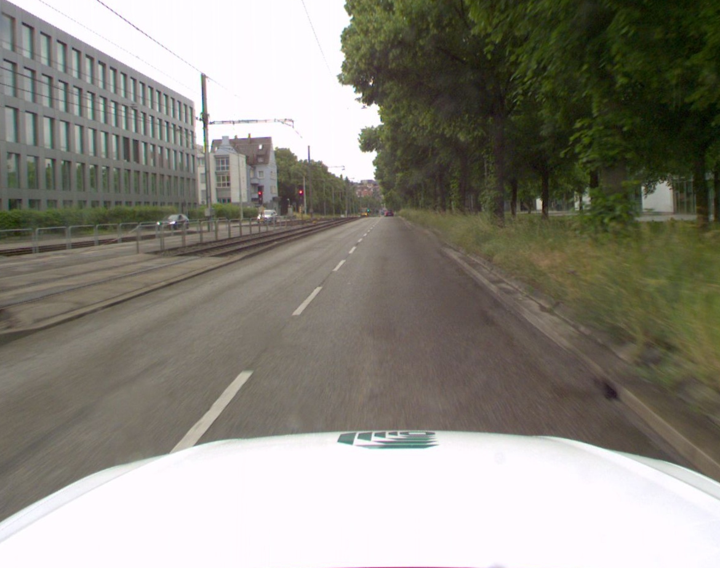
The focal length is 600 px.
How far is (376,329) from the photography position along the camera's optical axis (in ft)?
23.9

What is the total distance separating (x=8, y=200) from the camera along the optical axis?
1781 inches

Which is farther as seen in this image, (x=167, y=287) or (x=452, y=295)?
(x=167, y=287)

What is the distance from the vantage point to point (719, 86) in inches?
446

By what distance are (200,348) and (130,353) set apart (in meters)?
0.70

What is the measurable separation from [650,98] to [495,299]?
37.9 ft

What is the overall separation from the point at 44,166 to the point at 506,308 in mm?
51541

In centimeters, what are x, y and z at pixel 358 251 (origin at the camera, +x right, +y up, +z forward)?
(-3, 117, 2096)

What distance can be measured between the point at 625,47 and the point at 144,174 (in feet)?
231

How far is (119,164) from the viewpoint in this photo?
6320cm

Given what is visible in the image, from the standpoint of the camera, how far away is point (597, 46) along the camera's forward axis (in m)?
8.16

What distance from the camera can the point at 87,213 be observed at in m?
47.6

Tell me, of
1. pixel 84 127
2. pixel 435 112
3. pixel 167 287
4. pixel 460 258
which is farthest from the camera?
pixel 84 127

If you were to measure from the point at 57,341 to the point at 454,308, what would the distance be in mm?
5123

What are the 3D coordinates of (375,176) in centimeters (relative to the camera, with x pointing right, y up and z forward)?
(202, 1418, 7808)

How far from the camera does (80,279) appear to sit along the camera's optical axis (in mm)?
12918

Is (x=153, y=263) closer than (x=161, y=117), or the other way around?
(x=153, y=263)

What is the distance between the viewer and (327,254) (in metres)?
20.2

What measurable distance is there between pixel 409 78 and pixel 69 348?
16.2 m

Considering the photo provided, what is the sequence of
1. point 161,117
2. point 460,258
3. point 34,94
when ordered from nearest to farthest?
point 460,258, point 34,94, point 161,117

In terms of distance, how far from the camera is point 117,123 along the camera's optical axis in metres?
63.1

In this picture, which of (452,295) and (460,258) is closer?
(452,295)

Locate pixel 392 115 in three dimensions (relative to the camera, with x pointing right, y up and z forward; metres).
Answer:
(1.68, 8.57, 29.70)
